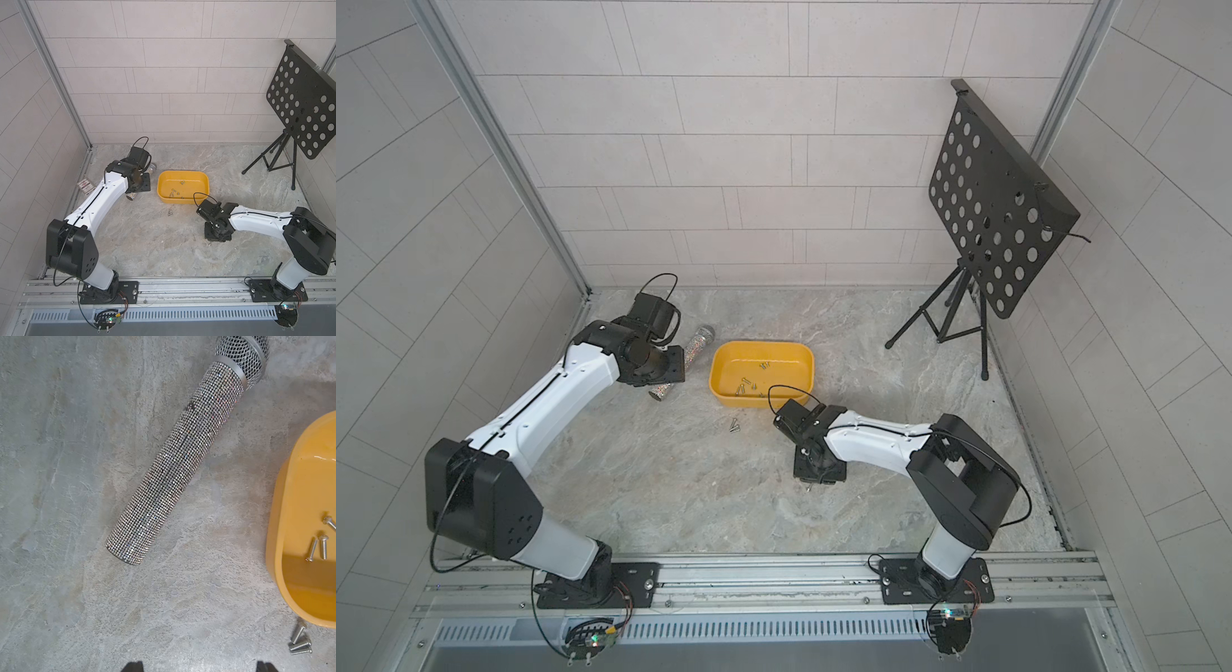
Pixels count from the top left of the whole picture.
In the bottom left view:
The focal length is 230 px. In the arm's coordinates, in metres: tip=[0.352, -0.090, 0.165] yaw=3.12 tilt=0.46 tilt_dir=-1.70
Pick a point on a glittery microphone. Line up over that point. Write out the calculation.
Glittery microphone: at (183, 463)
Where the gripper would land: (194, 583)
Gap right in the image ≈ -0.010 m
Gap up in the image ≈ 0.109 m
Image right, in the arm's axes = (cos(yaw), sin(yaw)) = (cos(3.12), sin(3.12)) = (-1.000, 0.022)
Image up, in the arm's axes = (-sin(yaw), cos(yaw)) = (-0.022, -1.000)
Move = gap right × image right + gap up × image up = -0.010 × (-1.000, 0.022) + 0.109 × (-0.022, -1.000) = (0.008, -0.109) m
New position = tip + move = (0.352, -0.090) + (0.008, -0.109) = (0.360, -0.199) m
Distance to move = √(0.008² + (-0.109)²) = 0.109 m
Lined up to begin with (within 0.02 m)? 0.109 ≥ 0.02, so no
